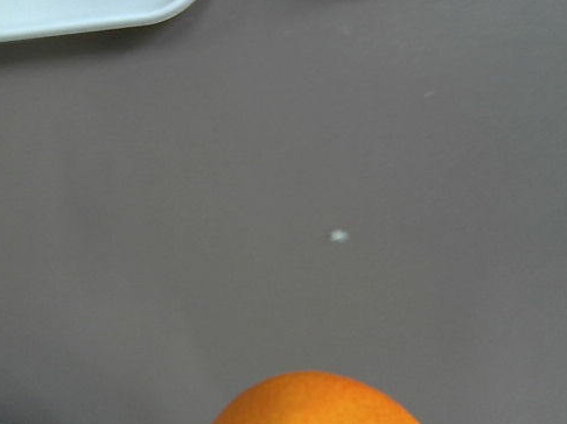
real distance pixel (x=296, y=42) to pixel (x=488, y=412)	0.174m
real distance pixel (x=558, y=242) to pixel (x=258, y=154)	0.128m
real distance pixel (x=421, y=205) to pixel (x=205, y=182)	0.094m
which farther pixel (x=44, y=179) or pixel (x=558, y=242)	pixel (x=44, y=179)
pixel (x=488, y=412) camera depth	0.221m
